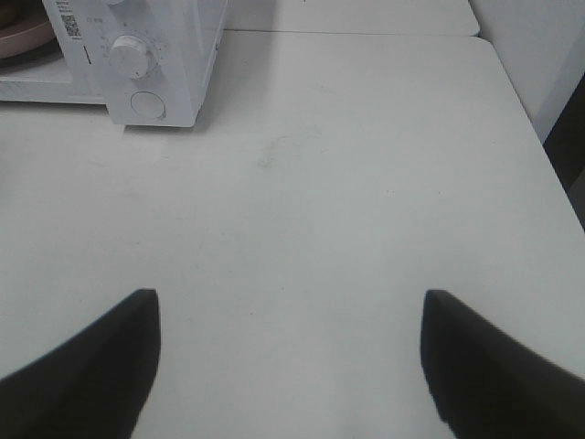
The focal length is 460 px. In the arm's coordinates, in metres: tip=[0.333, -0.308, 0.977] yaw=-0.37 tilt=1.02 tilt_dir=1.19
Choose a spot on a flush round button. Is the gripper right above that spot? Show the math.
Flush round button: at (147, 104)
Going straight down, the gripper lands: below the picture
Error right in the picture ≈ -0.146 m
Error up in the picture ≈ 0.339 m
Picture right, in the arm's axes = (cos(yaw), sin(yaw)) = (cos(-0.37), sin(-0.37)) = (0.932, -0.362)
Picture up, in the arm's axes = (-sin(yaw), cos(yaw)) = (0.362, 0.932)
Move = error right × picture right + error up × picture up = -0.146 × (0.932, -0.362) + 0.339 × (0.362, 0.932) = (-0.013, 0.369) m
Target = tip + move = (0.333, -0.308) + (-0.013, 0.369) = (0.320, 0.061) m
Distance to move = √((-0.013)² + 0.369²) = 0.369 m
Lined up (within 0.02 m)? 0.369 ≥ 0.02, so no
